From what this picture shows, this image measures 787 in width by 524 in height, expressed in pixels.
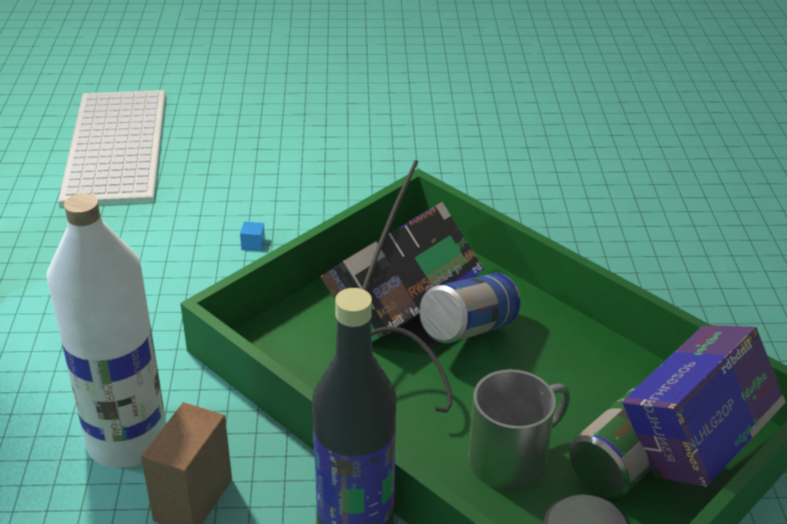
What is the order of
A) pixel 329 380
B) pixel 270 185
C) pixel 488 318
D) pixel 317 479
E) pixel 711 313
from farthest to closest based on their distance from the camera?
pixel 270 185
pixel 711 313
pixel 488 318
pixel 317 479
pixel 329 380

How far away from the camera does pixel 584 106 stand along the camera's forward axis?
177.1 cm

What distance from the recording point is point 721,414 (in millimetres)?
1077

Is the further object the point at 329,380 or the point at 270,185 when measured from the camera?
the point at 270,185

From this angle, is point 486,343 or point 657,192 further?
point 657,192

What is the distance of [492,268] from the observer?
1429mm

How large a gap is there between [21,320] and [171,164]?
0.373m

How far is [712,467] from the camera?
1068 mm

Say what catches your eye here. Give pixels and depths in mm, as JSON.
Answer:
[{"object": "block", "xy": [252, 236], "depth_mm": 1440}]

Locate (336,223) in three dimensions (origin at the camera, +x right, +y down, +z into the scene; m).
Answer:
(-0.072, -0.048, 1.381)

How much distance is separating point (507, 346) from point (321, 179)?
1.415ft

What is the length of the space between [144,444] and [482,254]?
1.713ft

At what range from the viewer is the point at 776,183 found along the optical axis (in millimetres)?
1601

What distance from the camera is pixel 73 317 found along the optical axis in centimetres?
102.9

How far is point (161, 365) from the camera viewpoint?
1279 mm

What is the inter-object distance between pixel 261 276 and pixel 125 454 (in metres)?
0.281

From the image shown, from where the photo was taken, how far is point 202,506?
108.8 cm

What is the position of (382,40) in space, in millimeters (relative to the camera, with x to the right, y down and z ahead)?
(-20, -394, 1942)
